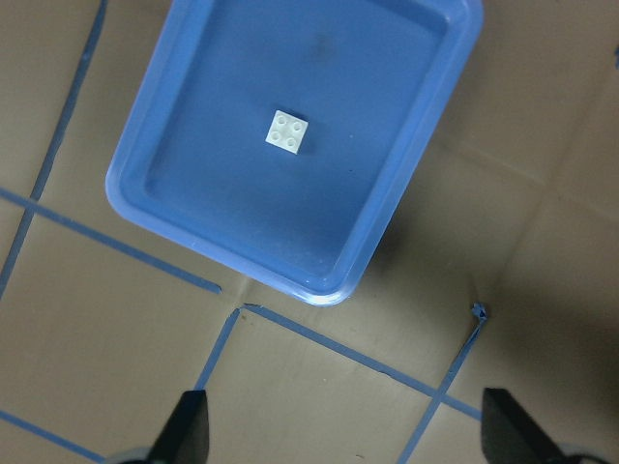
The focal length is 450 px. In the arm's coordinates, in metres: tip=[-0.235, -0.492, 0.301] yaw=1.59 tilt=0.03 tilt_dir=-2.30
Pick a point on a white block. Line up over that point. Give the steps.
White block: pixel (286, 130)
Where the gripper would land: (331, 260)
Error right in the picture ≈ -0.041 m
Error up in the picture ≈ 0.131 m
Picture right, in the arm's axes = (cos(yaw), sin(yaw)) = (cos(1.59), sin(1.59)) = (-0.019, 1.000)
Picture up, in the arm's axes = (-sin(yaw), cos(yaw)) = (-1.000, -0.019)
Move = error right × picture right + error up × picture up = -0.041 × (-0.019, 1.000) + 0.131 × (-1.000, -0.019) = (-0.130, -0.043) m
New position = tip + move = (-0.235, -0.492) + (-0.130, -0.043) = (-0.365, -0.535) m
Length of the move = √((-0.130)² + (-0.043)²) = 0.137 m
Lined up before the move (within 0.02 m)? 0.137 ≥ 0.02, so no
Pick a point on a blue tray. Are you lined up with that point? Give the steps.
Blue tray: pixel (366, 70)
Where the gripper would land: (331, 260)
Error right in the picture ≈ 0.037 m
Error up in the picture ≈ 0.190 m
Picture right, in the arm's axes = (cos(yaw), sin(yaw)) = (cos(1.59), sin(1.59)) = (-0.019, 1.000)
Picture up, in the arm's axes = (-sin(yaw), cos(yaw)) = (-1.000, -0.019)
Move = error right × picture right + error up × picture up = 0.037 × (-0.019, 1.000) + 0.190 × (-1.000, -0.019) = (-0.191, 0.033) m
New position = tip + move = (-0.235, -0.492) + (-0.191, 0.033) = (-0.426, -0.459) m
Length of the move = √((-0.191)² + 0.033²) = 0.194 m
Lined up (within 0.02 m)? 0.194 ≥ 0.02, so no
